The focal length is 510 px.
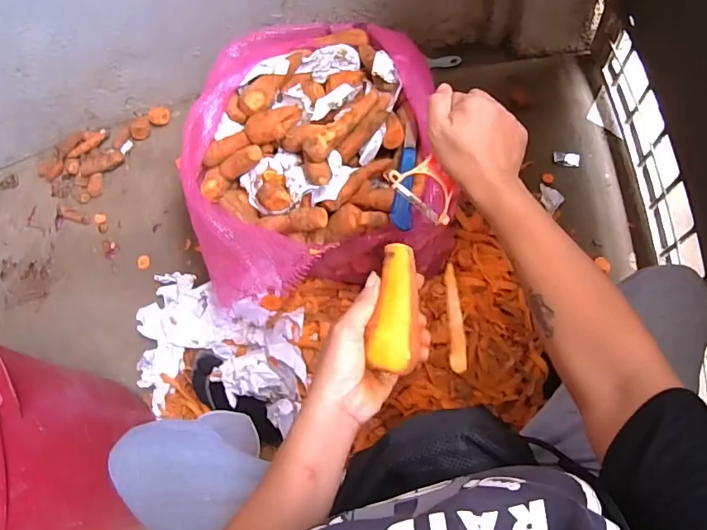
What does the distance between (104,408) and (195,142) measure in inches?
20.13

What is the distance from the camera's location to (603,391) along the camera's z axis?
12.85 inches

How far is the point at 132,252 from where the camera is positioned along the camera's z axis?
1130 mm

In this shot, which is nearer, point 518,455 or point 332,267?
point 518,455

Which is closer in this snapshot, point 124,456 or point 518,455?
point 518,455

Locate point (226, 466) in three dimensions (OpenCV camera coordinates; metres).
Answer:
(-0.141, 0.222, 0.516)

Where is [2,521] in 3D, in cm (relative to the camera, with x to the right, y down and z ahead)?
(-43.0, 31.0, 44.8)

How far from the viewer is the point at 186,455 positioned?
0.513m

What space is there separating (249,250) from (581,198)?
2.354 feet

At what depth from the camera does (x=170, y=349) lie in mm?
1004

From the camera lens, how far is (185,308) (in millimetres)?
1009

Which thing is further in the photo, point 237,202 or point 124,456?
point 237,202

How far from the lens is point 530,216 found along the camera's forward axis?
397mm

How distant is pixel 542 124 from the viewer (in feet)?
3.594

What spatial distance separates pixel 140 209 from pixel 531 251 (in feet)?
3.379

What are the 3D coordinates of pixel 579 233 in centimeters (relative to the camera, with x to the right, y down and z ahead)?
(47.2, -6.8, 98.5)

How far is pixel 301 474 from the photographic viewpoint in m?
0.374

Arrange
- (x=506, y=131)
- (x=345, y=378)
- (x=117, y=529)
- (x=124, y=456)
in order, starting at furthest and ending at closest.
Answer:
(x=117, y=529) > (x=124, y=456) > (x=506, y=131) > (x=345, y=378)

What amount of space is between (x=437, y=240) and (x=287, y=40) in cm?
45.7

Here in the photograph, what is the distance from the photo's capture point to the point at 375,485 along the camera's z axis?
42.3cm

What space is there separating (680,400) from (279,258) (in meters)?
0.557

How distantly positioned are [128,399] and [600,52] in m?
1.308

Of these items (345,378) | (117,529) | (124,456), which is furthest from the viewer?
(117,529)
